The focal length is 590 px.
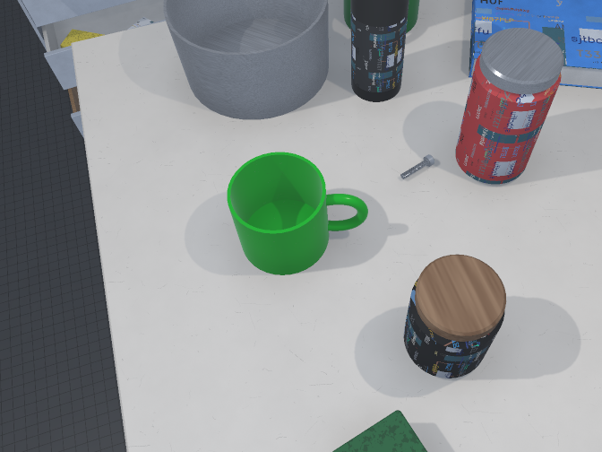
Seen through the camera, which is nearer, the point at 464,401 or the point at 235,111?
the point at 464,401

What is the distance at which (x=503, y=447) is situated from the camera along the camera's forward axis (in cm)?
45.4

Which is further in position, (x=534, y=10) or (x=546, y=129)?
(x=534, y=10)

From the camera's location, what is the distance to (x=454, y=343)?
420 millimetres

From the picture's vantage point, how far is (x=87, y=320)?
4.039 ft

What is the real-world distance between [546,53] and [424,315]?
244 millimetres

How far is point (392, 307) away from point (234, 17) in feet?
1.367

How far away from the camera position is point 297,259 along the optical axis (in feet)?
1.733

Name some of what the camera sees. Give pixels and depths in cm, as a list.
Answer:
- bolt [417,167]: 59.2 cm
- mug [282,205]: 58.4 cm
- jar [508,104]: 48.4 cm

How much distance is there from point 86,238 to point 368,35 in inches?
37.66

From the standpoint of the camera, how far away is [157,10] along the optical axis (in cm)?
154.2

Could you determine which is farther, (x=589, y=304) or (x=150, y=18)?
(x=150, y=18)

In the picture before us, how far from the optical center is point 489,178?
569mm

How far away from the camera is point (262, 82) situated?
604 millimetres

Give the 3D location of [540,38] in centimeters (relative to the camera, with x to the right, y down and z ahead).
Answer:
(20.3, -15.9, 48.8)

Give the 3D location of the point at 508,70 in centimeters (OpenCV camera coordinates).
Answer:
(16.9, -12.7, 47.1)

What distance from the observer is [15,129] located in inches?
60.02

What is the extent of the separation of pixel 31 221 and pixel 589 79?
119.3cm
